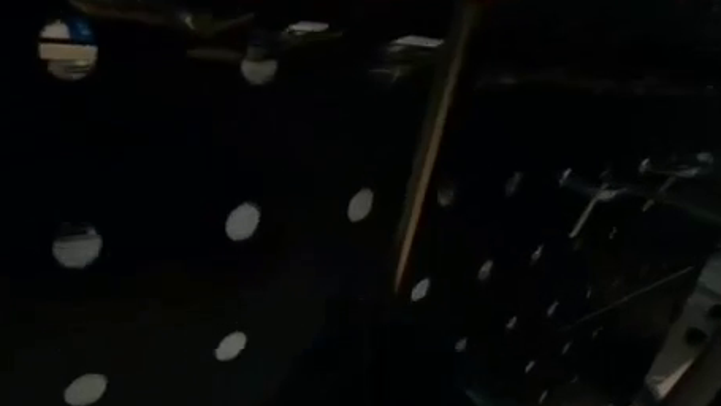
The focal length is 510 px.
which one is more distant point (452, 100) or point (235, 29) Point (452, 100)
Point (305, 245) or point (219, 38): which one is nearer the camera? Point (219, 38)
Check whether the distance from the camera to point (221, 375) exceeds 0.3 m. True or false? False
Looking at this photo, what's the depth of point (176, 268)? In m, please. About 0.098 m
